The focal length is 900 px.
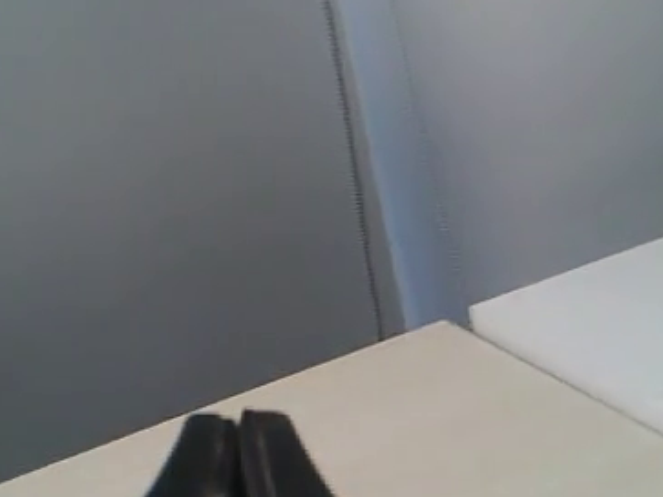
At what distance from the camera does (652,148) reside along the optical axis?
112.3 centimetres

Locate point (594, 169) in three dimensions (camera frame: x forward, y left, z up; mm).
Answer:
(1094, -306, 93)

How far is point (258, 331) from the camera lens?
3.303ft

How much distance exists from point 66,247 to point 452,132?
0.439m

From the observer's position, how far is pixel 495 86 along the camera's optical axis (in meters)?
1.020

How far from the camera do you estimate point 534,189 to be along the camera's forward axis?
1066mm

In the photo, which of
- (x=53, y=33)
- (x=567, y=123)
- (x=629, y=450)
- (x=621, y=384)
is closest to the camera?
(x=629, y=450)

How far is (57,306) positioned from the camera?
89.4cm

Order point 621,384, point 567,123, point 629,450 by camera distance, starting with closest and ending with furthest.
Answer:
point 629,450
point 621,384
point 567,123

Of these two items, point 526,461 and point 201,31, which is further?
point 201,31

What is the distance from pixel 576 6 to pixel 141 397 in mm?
647

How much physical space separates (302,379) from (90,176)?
1.020 ft

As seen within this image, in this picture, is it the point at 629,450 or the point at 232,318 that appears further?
the point at 232,318

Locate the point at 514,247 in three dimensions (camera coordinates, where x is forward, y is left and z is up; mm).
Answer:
(1073, -210, 1)

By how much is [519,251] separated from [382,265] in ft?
0.530

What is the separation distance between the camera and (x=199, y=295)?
0.964 meters

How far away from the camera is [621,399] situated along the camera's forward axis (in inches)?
24.26

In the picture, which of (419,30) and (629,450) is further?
(419,30)

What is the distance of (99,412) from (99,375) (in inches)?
1.64

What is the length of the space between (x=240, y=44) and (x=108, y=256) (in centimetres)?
25.7

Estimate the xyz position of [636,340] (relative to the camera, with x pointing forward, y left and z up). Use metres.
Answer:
(0.682, -0.219, -0.067)

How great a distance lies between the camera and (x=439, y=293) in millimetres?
1071

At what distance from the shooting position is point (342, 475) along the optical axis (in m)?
0.599
